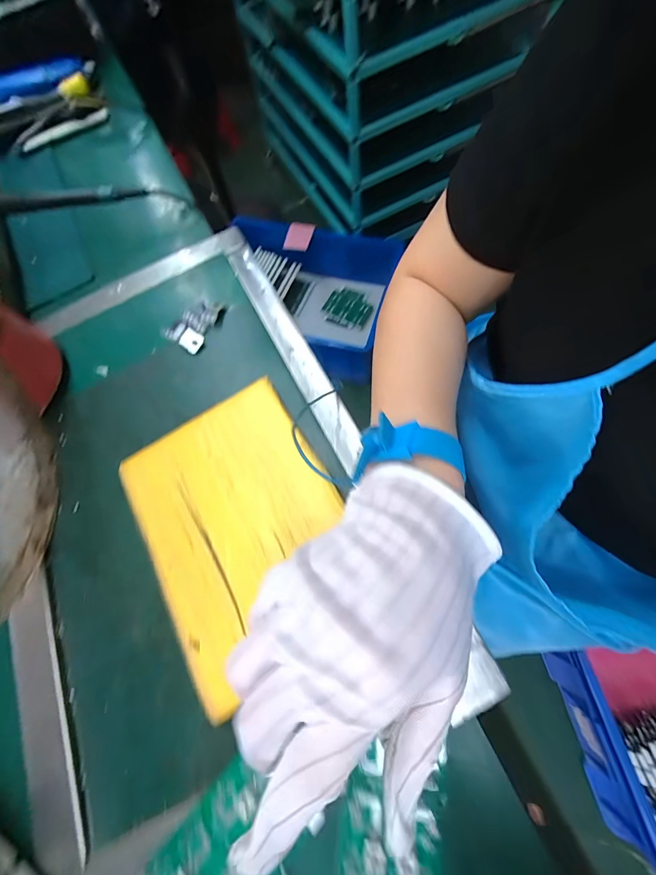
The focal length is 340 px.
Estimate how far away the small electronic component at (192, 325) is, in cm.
32.3
